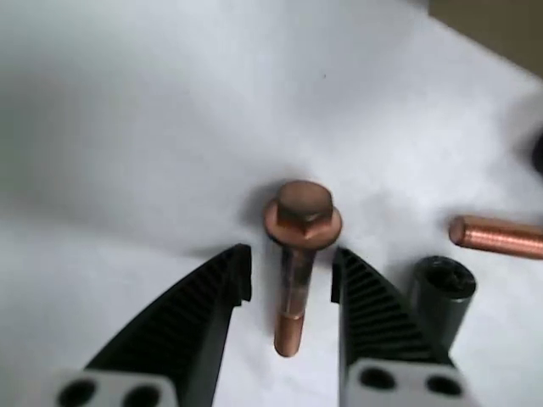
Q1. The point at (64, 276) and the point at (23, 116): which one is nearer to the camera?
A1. Pretty sure it's the point at (23, 116).

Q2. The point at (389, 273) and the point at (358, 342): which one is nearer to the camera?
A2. Pretty sure it's the point at (358, 342).

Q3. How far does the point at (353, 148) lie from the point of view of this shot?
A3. The point at (353, 148) sits about 4.0 inches away.

